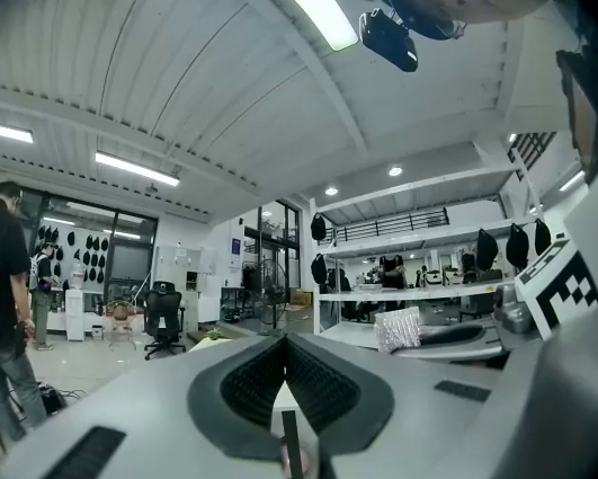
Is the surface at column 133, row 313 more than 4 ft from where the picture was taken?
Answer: Yep.
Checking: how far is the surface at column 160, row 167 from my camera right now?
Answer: Roughly 6.6 ft from the viewpoint.
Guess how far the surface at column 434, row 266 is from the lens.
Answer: Around 17.4 ft.
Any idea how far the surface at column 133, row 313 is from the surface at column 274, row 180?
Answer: It comes to 11.0 ft.
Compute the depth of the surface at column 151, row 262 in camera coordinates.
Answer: The camera is 9.1 ft from the surface at column 151, row 262.
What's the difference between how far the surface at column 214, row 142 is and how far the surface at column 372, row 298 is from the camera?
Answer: The surface at column 214, row 142 sits 2.1 ft further back.
